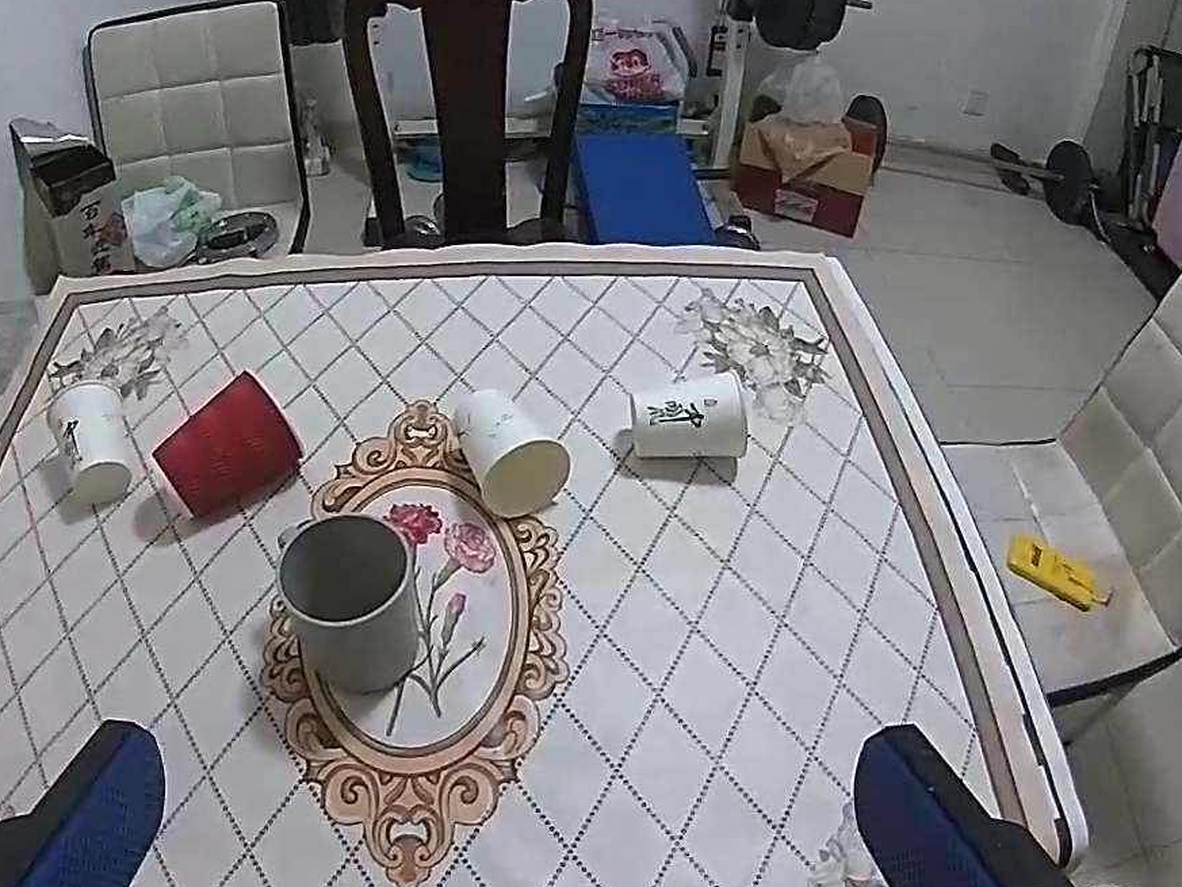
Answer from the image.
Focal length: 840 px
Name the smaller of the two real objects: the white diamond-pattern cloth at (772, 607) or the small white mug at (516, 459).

The small white mug

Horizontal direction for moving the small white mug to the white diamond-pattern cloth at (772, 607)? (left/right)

Right

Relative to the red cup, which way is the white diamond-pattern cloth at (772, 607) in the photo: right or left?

Right

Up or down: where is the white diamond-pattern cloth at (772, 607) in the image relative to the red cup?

Down

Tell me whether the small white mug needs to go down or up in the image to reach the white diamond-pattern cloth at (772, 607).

Down

